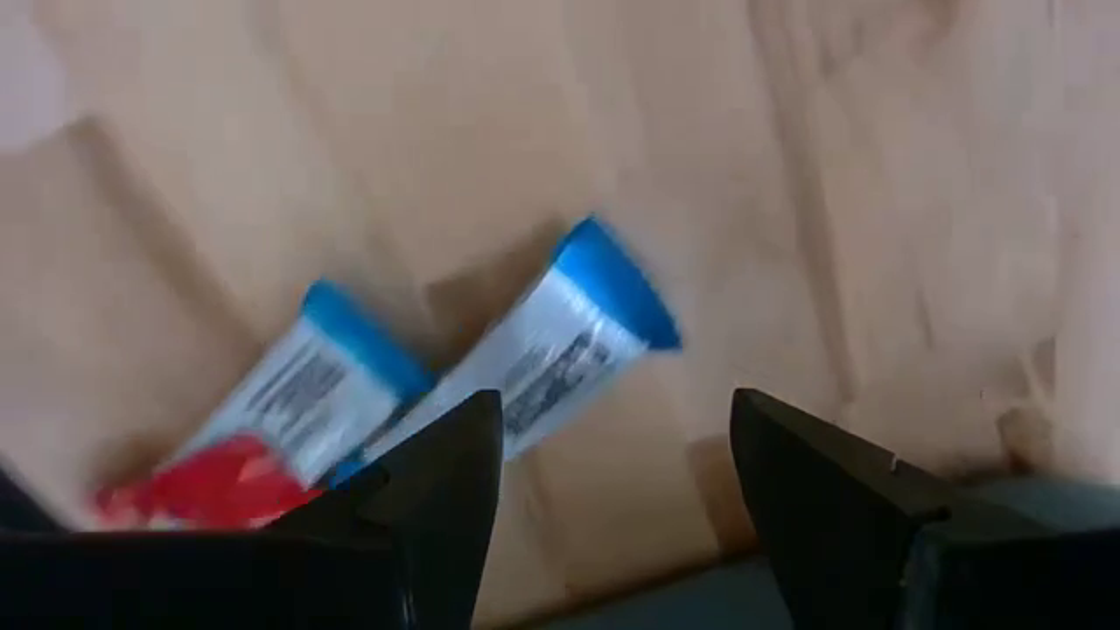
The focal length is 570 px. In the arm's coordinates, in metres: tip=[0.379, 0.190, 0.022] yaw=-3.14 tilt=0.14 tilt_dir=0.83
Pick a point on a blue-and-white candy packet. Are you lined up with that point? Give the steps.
Blue-and-white candy packet: at (588, 321)
Where the gripper would land: (627, 368)
Gap right in the picture: about -0.008 m
Gap up in the picture: about 0.012 m
Picture right, in the arm's axes = (cos(yaw), sin(yaw)) = (cos(-3.14), sin(-3.14)) = (-1.000, -0.002)
Picture up, in the arm's axes = (-sin(yaw), cos(yaw)) = (0.002, -1.000)
Move = gap right * picture right + gap up * picture up = -0.008 * (-1.000, -0.002) + 0.012 * (0.002, -1.000) = (0.008, -0.012) m
New position = tip + move = (0.379, 0.190) + (0.008, -0.012) = (0.387, 0.178) m
Distance to move = sqrt(0.008^2 + (-0.012)^2) = 0.014 m
Lined up (within 0.02 m)? 0.014 < 0.02, so yes
